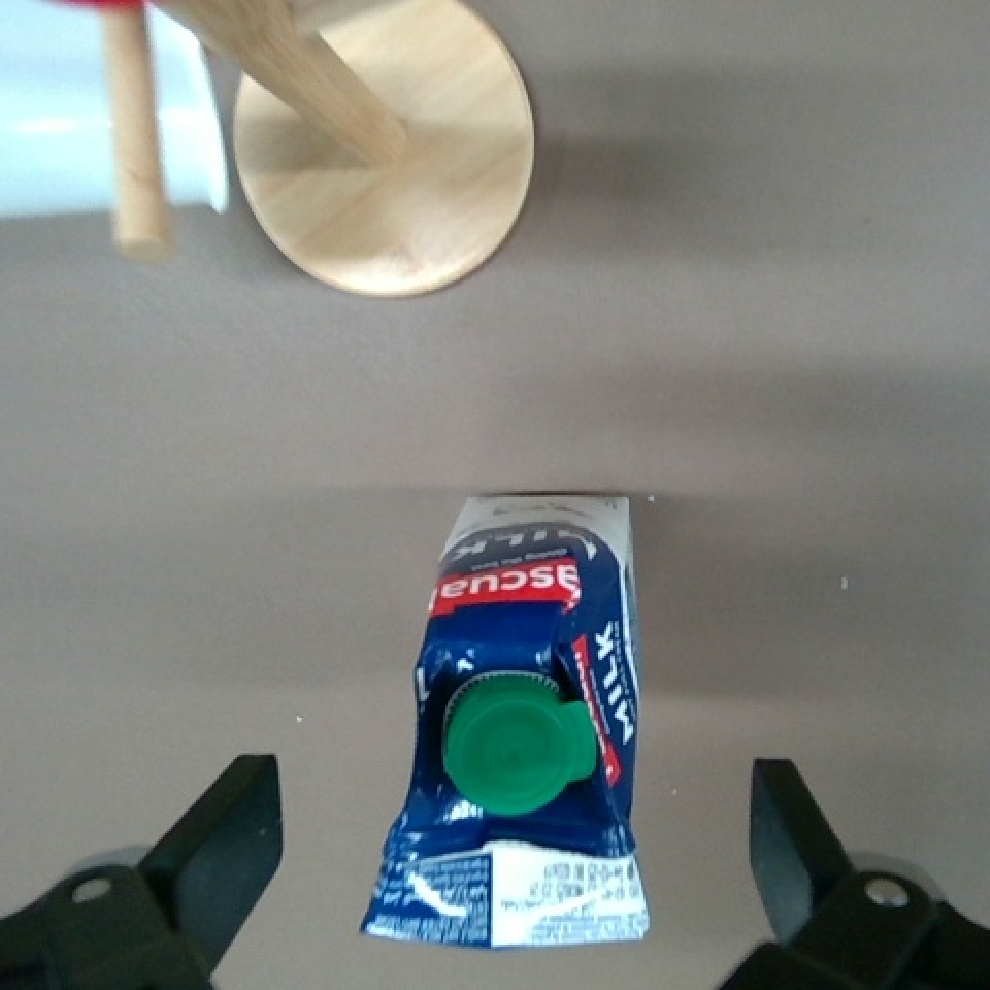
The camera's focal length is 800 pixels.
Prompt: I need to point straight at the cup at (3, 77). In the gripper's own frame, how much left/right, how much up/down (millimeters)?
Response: Left 121 millimeters / up 159 millimeters

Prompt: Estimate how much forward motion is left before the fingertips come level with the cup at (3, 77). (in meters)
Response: Around 0.034 meters

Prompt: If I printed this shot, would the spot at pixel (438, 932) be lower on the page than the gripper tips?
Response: Yes

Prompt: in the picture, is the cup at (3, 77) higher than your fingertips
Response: Yes

